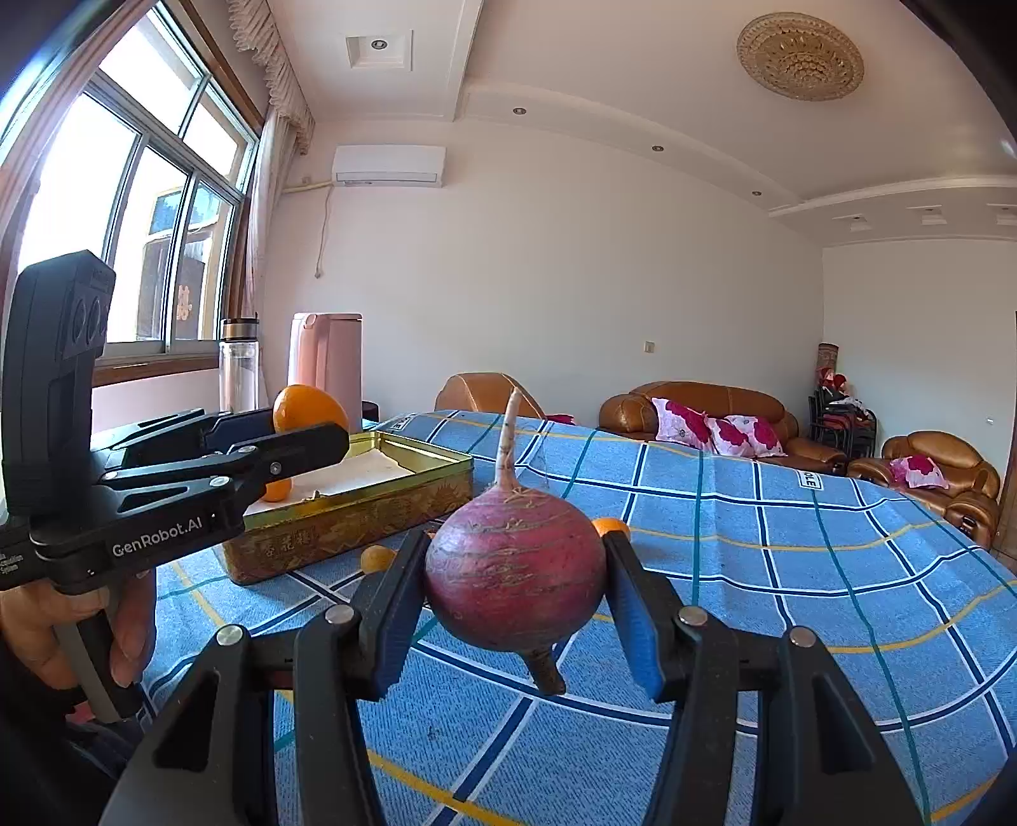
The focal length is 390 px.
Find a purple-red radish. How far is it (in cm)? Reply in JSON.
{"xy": [517, 566], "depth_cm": 8.9}
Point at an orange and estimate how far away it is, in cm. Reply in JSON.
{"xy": [302, 405], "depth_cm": 15.8}
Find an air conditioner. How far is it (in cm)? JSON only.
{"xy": [386, 164], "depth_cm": 208.9}
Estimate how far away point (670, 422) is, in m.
2.443
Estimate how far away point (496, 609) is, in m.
0.086
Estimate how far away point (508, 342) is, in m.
2.720
